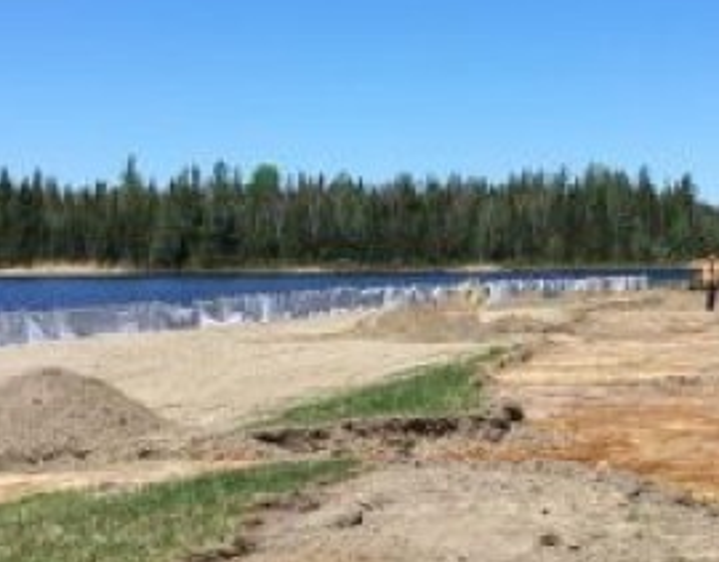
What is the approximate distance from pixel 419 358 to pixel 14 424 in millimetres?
17723

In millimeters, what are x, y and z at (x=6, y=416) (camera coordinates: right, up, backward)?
(-5188, -2004, -23847)

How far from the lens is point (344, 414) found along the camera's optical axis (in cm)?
2462

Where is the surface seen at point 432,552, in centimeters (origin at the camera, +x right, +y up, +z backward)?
(55, -204, -1195)

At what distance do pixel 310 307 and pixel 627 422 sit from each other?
53.5m

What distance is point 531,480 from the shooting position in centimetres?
1600

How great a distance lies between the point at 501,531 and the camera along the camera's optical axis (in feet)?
42.5

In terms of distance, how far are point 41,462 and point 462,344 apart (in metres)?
25.1

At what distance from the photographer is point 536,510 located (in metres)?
14.2

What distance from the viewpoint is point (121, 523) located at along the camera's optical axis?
44.4 feet

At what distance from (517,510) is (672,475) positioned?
17.7ft

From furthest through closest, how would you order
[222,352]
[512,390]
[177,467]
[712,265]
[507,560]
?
1. [712,265]
2. [222,352]
3. [512,390]
4. [177,467]
5. [507,560]

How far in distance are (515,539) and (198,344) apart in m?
37.6

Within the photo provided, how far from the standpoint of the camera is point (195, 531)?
12.9 meters

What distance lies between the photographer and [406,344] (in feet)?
154

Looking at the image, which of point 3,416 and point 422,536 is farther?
point 3,416

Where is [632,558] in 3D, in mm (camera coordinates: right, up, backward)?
(2112, -2143, -12247)

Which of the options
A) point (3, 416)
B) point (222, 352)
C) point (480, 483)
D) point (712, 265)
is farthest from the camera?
point (712, 265)

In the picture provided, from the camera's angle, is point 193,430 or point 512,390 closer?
point 193,430

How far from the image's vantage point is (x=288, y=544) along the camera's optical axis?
12.4 meters

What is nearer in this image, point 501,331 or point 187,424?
point 187,424

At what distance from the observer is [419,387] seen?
94.5 feet

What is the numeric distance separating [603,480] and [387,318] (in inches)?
1522
